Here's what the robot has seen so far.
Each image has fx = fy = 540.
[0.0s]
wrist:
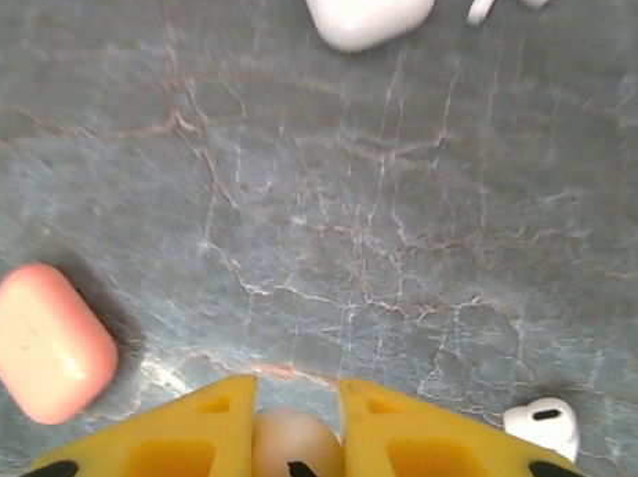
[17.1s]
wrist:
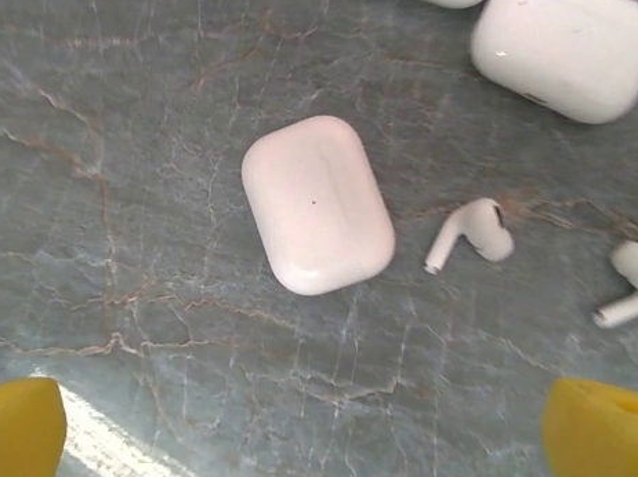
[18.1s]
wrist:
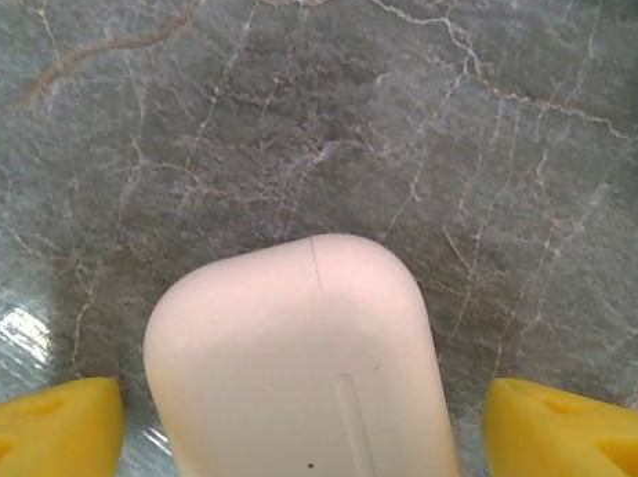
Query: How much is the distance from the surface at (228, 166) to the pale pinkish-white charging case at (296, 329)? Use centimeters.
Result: 3.0 cm
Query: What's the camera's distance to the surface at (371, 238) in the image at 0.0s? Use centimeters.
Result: 19.9 cm
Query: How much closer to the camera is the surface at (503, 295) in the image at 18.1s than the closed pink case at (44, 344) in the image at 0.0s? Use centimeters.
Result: 10.7 cm
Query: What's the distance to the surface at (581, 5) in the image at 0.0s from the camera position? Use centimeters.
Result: 18.5 cm
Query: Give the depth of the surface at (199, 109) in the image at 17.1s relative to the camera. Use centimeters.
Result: 20.6 cm
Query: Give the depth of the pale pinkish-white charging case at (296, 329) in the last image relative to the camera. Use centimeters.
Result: 7.7 cm
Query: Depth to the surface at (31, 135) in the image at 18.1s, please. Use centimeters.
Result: 8.6 cm
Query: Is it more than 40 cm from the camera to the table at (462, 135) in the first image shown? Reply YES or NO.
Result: NO
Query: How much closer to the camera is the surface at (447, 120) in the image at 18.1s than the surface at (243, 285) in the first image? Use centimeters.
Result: 11.9 cm
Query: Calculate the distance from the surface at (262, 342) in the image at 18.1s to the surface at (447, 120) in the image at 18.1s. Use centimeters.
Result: 4.7 cm
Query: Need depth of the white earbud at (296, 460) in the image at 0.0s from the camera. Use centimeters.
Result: 8.6 cm
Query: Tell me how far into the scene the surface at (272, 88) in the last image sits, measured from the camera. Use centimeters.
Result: 8.7 cm
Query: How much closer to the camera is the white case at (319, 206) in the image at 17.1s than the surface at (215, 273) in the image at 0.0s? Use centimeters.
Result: 2.9 cm
